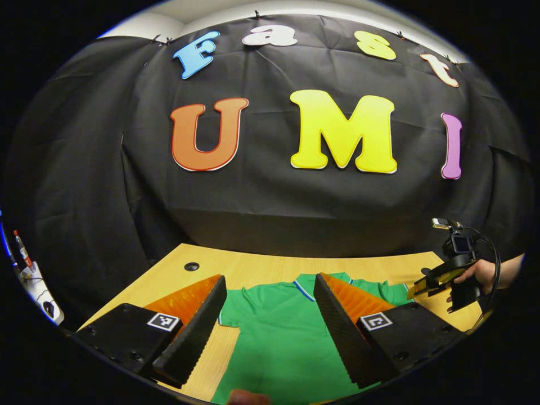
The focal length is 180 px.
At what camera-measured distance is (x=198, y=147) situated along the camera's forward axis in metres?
0.567

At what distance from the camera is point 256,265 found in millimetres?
567

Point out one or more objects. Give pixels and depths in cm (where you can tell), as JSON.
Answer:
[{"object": "shirt", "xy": [275, 337], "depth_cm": 27.7}, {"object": "red pen", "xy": [23, 250]}]

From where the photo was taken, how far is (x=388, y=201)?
20.38 inches

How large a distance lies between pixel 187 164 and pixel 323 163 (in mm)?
463

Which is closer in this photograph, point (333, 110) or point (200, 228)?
point (333, 110)

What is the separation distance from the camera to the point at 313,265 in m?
0.562

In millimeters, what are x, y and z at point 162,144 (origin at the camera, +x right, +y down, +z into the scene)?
(-409, -251, 568)

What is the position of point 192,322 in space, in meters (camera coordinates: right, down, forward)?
(-0.044, 0.075, 0.072)

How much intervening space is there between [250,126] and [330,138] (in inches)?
9.94

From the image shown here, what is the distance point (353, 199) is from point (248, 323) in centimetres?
50.2

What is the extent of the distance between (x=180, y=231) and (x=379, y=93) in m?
0.971

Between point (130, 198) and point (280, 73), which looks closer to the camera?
point (280, 73)

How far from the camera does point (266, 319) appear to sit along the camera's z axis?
33.1cm

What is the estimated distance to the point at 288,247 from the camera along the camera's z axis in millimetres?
636

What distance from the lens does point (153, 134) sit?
0.539 m

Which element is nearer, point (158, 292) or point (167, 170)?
point (158, 292)

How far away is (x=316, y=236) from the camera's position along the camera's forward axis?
0.607 m
